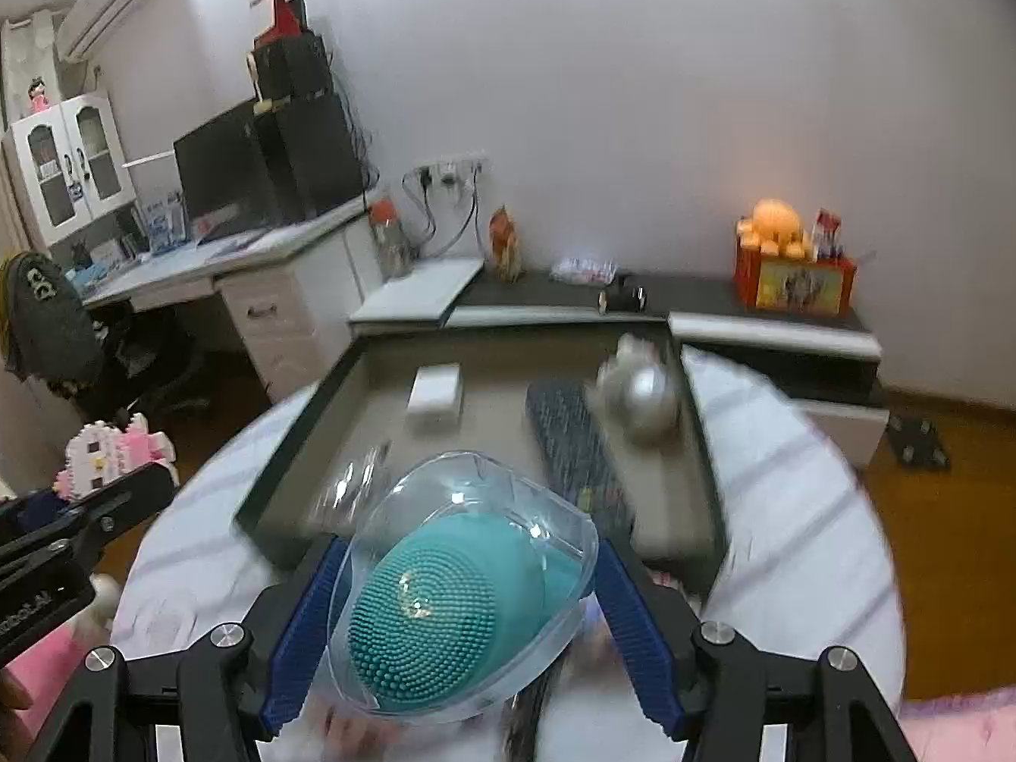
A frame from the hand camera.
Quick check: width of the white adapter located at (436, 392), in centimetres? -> I'd estimate 4.4 centimetres.
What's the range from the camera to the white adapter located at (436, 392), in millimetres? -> The camera is 382 millimetres from the white adapter located at (436, 392).
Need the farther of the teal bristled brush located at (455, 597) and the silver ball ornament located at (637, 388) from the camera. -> That's the silver ball ornament.
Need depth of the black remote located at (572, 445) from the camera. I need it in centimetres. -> Somewhere near 31.3 centimetres.
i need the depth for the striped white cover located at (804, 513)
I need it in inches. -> The camera is 9.5 inches from the striped white cover located at (804, 513).
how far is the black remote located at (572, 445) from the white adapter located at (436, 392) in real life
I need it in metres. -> roughly 0.126 metres
